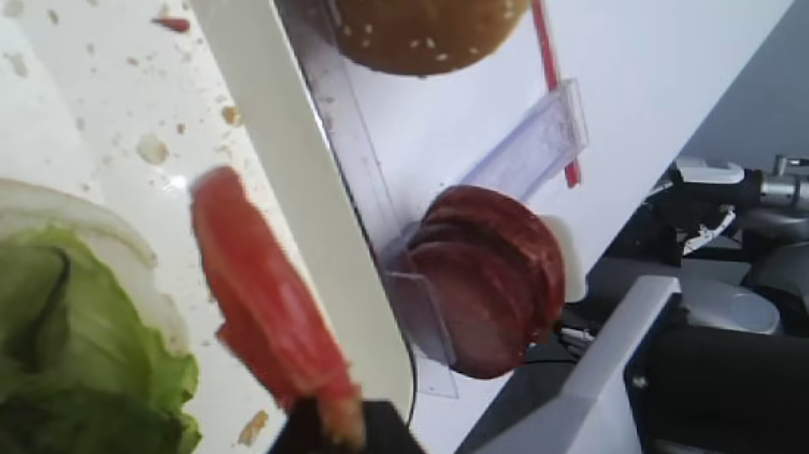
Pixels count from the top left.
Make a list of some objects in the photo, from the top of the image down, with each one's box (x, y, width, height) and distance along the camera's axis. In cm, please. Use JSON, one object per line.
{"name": "red salami slice", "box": [424, 185, 141, 144], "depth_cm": 24.9}
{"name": "red salami slice", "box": [409, 241, 123, 138], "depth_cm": 23.6}

